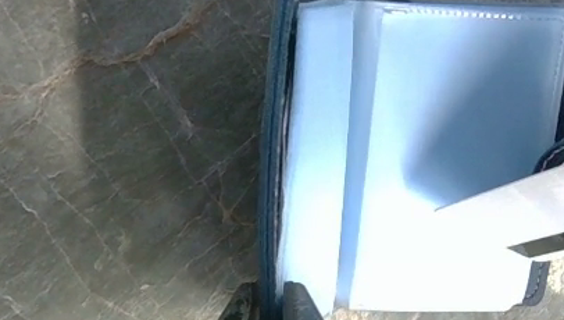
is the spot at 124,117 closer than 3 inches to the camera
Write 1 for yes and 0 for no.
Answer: 0
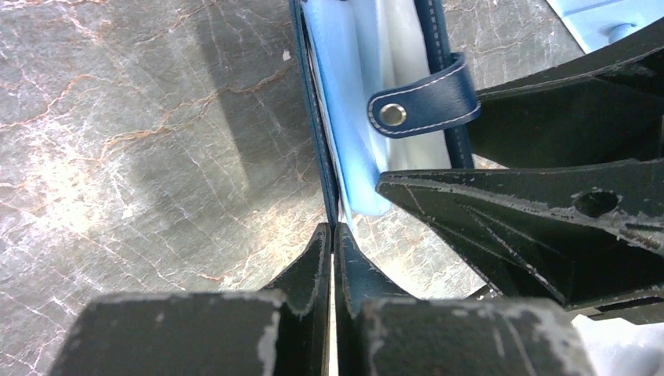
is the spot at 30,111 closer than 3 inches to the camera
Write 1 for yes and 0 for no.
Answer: 0
